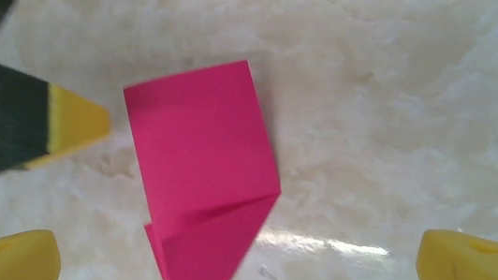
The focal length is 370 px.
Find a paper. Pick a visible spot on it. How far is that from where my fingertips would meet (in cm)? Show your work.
Where the fingertips would meet: at (239, 247), depth ≈ 9.3 cm
Paper: at (202, 144), depth ≈ 25.3 cm
Ahead = object depth − fingertip depth = 25.3 − 9.3 = 16.0 cm
Right of the fingertips ≈ -2.4 cm
Down from the fingertips ≈ -1.1 cm
Total distance = √(ahead² + right² + down²) = √(16.0² + (-2.4)² + (-1.1)²) = 16.2 cm
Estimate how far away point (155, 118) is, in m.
0.249
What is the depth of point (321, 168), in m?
0.257
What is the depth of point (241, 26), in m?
0.324
